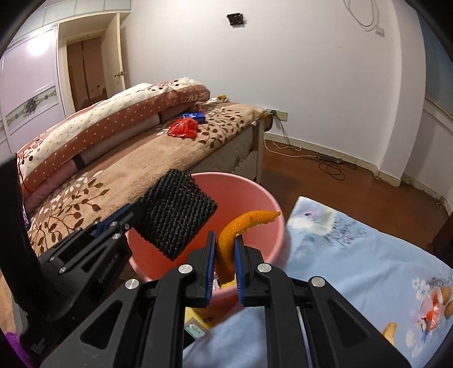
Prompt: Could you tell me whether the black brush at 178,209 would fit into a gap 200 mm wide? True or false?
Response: True

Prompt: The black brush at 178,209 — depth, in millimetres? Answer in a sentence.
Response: Along the camera's viewing axis, the black brush at 178,209 is 194 mm out.

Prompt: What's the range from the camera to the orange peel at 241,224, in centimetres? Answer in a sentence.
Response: The distance from the camera to the orange peel at 241,224 is 11.2 cm.

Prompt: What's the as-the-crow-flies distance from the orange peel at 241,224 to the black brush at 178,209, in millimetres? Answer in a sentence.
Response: As the crow flies, the orange peel at 241,224 to the black brush at 178,209 is 104 mm.

